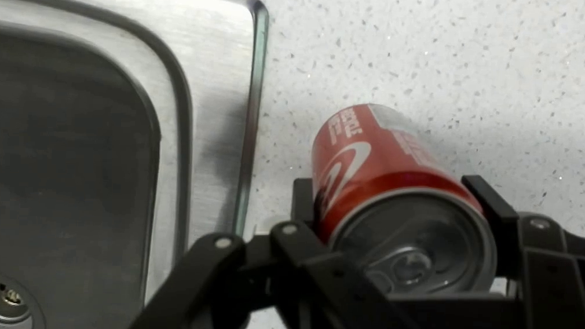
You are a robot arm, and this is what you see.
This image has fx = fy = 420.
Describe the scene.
A red can lies between the dark fingers of a gripper, over a pale speckled countertop. A metal sink with a dark basin is on the left, with part of its drain visible in the lower corner.
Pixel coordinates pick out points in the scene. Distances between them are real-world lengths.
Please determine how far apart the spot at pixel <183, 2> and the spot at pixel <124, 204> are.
0.216m
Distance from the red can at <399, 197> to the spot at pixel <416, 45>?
0.122m
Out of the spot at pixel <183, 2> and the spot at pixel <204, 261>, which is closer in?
the spot at pixel <204, 261>
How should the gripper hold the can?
Hold it gently around its sides so the thin metal doesn't dent.
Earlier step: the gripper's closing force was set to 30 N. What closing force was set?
The closing force was set to 30 N.
